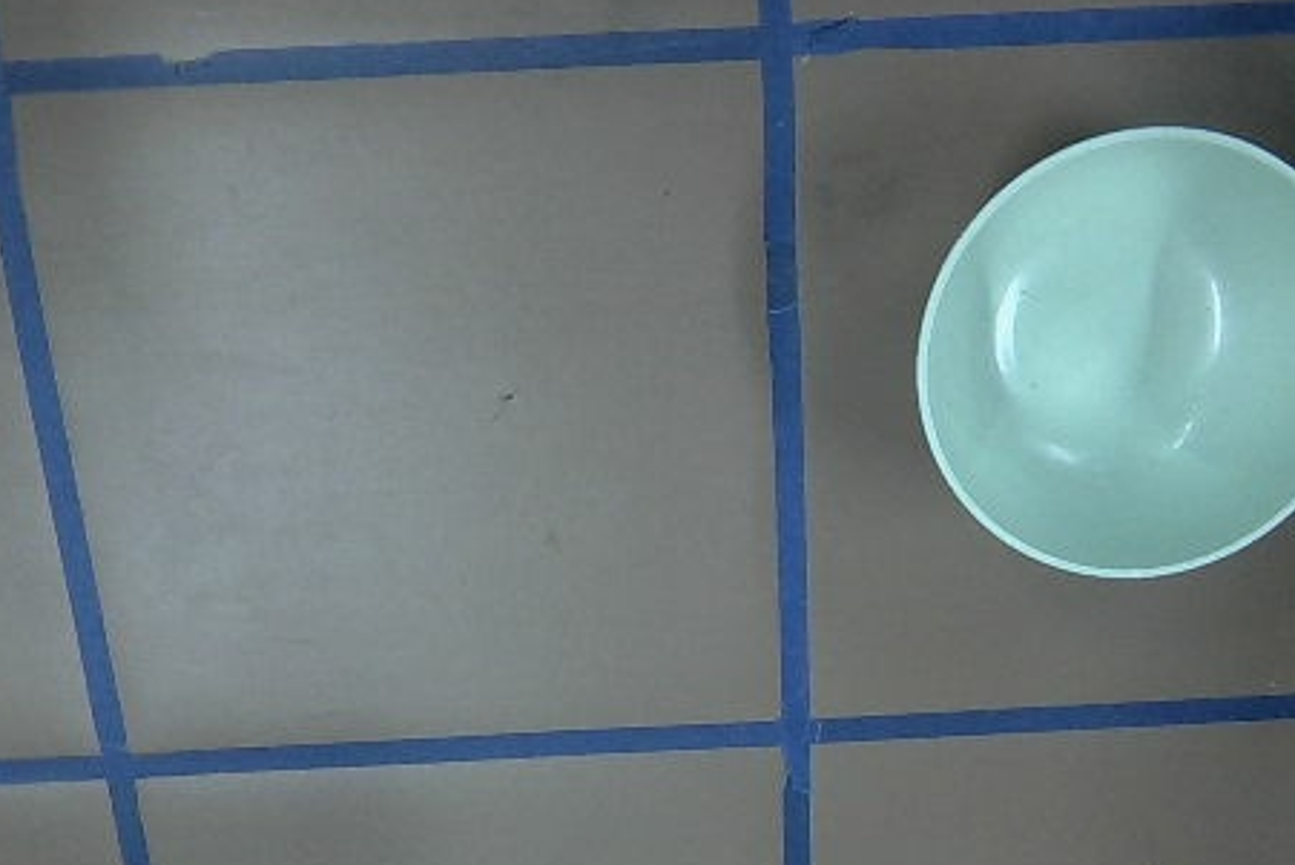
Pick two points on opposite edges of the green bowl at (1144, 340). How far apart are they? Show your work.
True size ≈ 13.3 cm
Edge pixels: (1144, 130), (1144, 576)
Size in the image = 576 - 130 = 446 px
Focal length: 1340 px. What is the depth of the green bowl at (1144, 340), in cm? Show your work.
Depth = focal length × true size / size in the image = 1340 × 13.3 / 446 = 40.0 cm
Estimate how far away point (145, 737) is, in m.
0.479
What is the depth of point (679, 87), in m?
0.419
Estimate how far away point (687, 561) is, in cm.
46.5
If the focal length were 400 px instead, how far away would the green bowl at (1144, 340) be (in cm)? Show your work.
Depth = focal length × true size / size in the image = 400 × 13.3 / 446 = 11.9 cm
